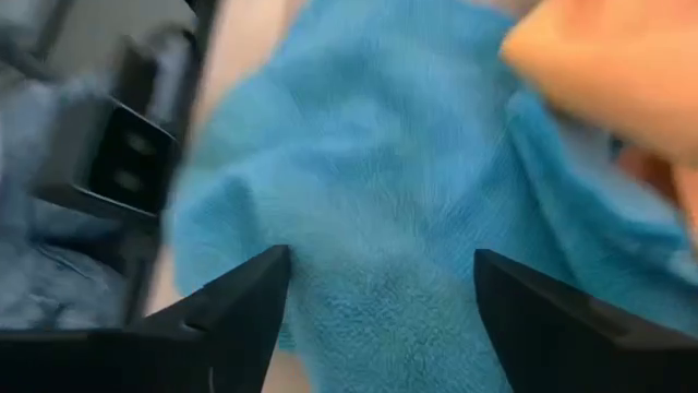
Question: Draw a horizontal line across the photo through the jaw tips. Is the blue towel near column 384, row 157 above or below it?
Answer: Above

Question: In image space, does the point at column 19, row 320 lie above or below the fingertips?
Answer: Below

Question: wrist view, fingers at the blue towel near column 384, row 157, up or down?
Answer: Up

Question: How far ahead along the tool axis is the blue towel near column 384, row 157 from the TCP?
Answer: 32 mm

